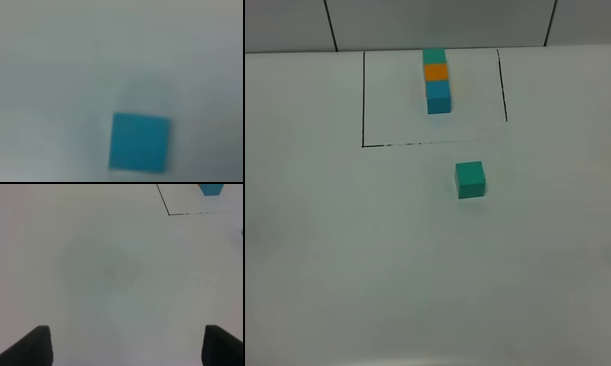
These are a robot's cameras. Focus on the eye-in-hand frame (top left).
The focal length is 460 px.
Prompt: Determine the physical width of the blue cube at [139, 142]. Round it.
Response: 0.04 m.

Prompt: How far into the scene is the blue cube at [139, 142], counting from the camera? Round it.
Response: 0.33 m.

